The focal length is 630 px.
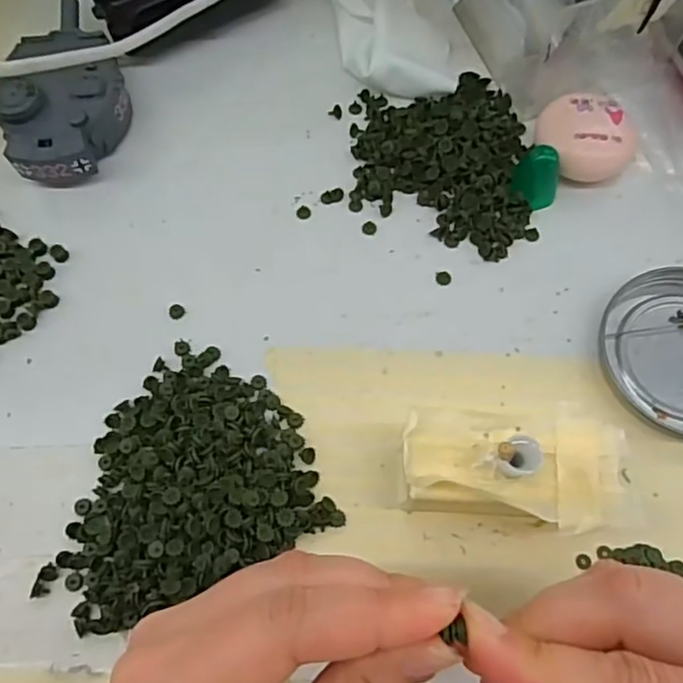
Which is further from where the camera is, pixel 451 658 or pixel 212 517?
pixel 212 517

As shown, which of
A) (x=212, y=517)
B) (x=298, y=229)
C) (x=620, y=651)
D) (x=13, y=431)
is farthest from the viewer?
(x=298, y=229)

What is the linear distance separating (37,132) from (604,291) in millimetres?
285

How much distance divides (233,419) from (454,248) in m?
0.135

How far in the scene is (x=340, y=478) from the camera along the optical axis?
26.8cm

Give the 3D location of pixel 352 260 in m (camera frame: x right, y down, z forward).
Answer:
(0.005, -0.040, 0.310)

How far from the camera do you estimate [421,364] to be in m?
0.287

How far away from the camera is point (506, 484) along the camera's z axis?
0.773 feet

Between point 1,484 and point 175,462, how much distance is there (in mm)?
80

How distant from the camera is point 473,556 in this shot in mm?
256

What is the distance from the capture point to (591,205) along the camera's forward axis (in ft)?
1.048

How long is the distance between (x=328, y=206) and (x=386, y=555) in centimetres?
17.0

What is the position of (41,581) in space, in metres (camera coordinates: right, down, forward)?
(-0.121, 0.097, 0.254)

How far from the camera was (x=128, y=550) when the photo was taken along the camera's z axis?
252 mm

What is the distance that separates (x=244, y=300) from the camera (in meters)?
0.302

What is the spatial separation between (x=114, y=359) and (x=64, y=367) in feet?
0.077

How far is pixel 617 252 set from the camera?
1.015 ft

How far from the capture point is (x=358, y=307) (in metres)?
0.300

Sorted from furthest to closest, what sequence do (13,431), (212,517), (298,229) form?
1. (298,229)
2. (13,431)
3. (212,517)

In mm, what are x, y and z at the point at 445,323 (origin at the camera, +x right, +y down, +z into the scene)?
(49, -8, 295)

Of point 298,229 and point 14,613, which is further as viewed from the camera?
point 298,229

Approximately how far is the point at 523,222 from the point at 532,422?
11.3 centimetres

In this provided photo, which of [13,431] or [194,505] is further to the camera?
[13,431]
